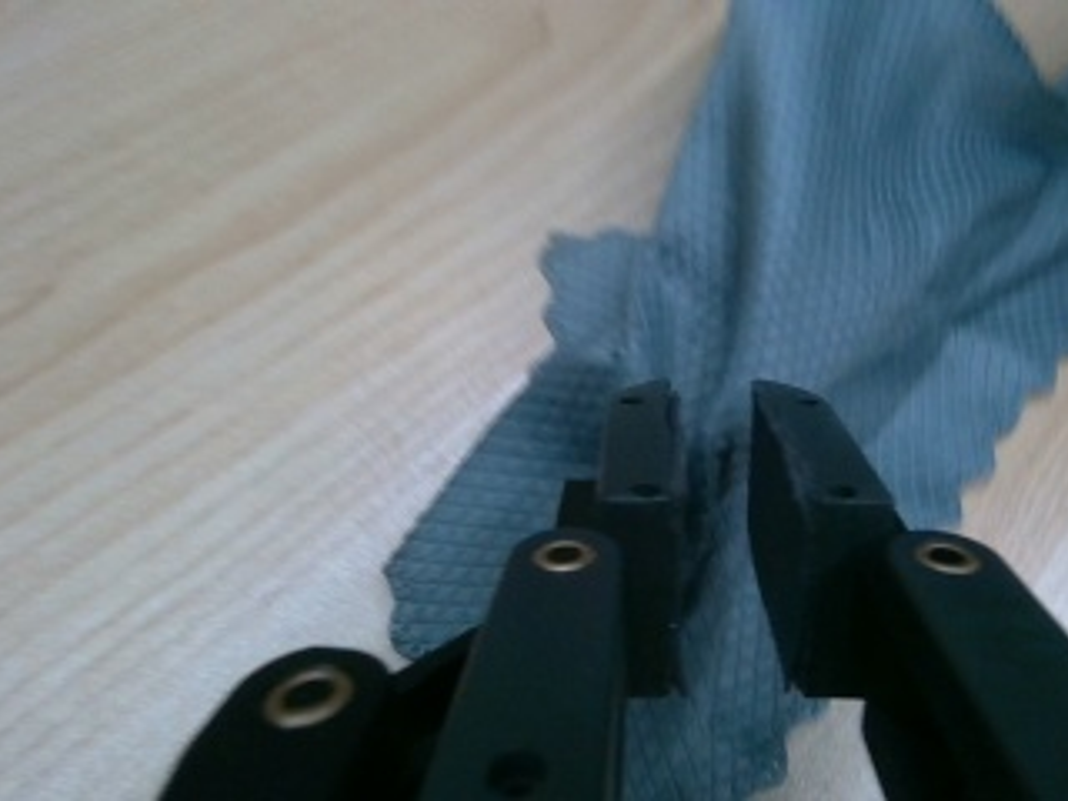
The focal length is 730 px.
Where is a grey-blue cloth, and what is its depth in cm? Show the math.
Location: (919, 205)
Opposite edges: (627, 234), (966, 482)
Apparent span = sqrt((966 - 627)^2 + (482 - 234)^2) = 420 px
Actual span ≈ 8.2 cm
Distance = focal length * actual span / apparent span = 730 * 8.2 / 420 = 14.3 cm
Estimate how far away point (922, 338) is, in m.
0.137
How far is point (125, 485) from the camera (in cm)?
12.3
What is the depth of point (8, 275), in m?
0.143
